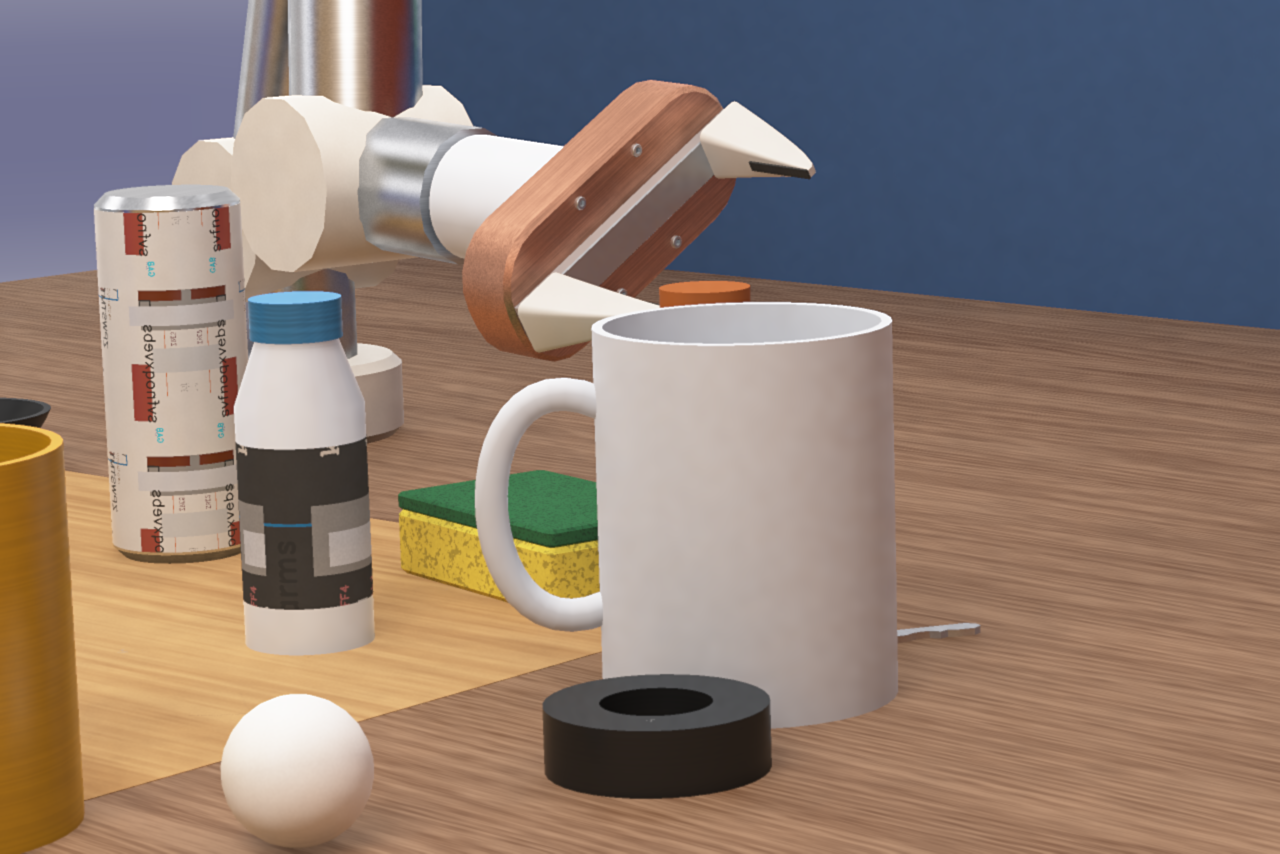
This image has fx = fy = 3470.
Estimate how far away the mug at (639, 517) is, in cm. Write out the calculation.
Real size ≈ 12.4 cm
Endpoints: (476, 520), (894, 513)
Size in pixels = √((894 − 476)² + (520 − 513)²) = 418 px
Distance from the camera = focal length × real size / size in pixels = 3470 × 12.4 / 418 = 102.9 cm
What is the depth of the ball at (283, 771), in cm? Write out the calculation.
Real size ≈ 3.9 cm
Endpoints: (221, 771), (373, 771)
Size in pixels = 373 − 221 = 152 px
Distance from the camera = focal length × real size / size in pixels = 3470 × 3.9 / 152 = 89.0 cm
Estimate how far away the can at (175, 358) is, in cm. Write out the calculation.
Real size ≈ 13.7 cm
Endpoints: (166, 185), (186, 562)
Size in pixels = √((186 − 166)² + (562 − 185)²) = 378 px
Distance from the camera = focal length × real size / size in pixels = 3470 × 13.7 / 378 = 125.8 cm
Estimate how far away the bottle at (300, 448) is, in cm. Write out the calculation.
Real size ≈ 11.6 cm
Endpoints: (294, 292), (310, 654)
Size in pixels = √((310 − 294)² + (654 − 292)²) = 362 px
Distance from the camera = focal length × real size / size in pixels = 3470 × 11.6 / 362 = 111.2 cm
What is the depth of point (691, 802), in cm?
93.6
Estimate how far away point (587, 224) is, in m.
1.303
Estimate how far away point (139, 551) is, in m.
1.264
